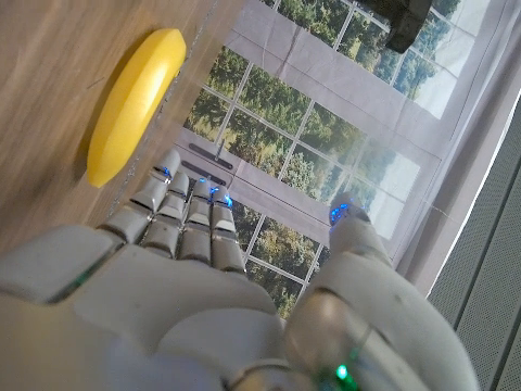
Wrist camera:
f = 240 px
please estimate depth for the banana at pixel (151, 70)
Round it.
around 20cm
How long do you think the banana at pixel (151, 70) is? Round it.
around 14cm
